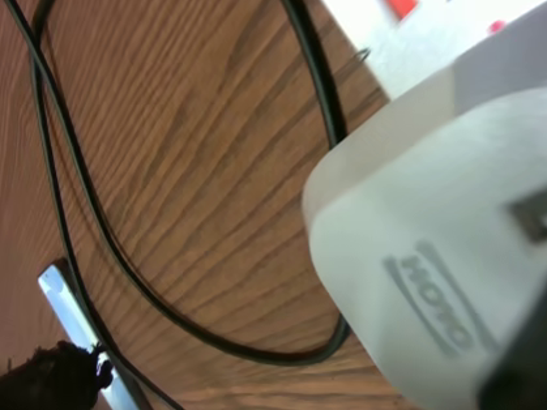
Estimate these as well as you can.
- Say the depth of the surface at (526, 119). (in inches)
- 1.6 in
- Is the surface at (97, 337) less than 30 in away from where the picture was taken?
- yep
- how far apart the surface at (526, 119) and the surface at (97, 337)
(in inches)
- 13.8 in
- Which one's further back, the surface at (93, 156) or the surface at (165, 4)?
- the surface at (93, 156)
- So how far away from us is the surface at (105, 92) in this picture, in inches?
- 8.1 in
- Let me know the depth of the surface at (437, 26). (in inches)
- 2.8 in
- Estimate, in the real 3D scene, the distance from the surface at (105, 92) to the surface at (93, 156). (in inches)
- 1.8 in
